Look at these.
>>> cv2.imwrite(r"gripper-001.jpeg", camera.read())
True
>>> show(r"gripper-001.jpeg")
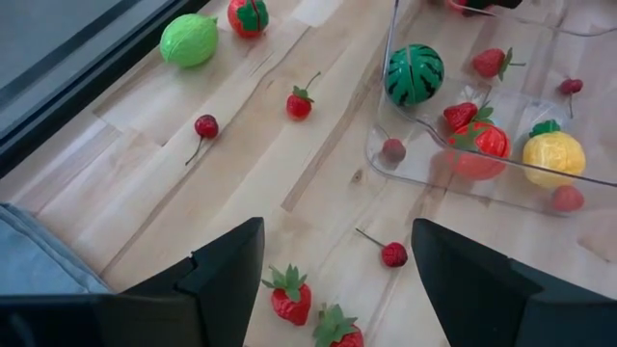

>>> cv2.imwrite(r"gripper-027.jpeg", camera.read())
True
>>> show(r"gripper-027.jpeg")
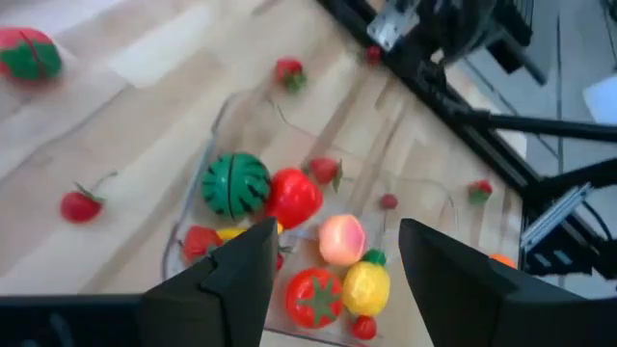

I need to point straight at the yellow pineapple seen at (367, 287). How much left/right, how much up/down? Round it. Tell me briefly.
Adjust 2in to the right and 6in down.

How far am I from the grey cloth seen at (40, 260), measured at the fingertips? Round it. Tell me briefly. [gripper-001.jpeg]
Something like 10in.

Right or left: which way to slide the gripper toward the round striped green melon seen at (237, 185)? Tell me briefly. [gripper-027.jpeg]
The round striped green melon seen at (237, 185)? left.

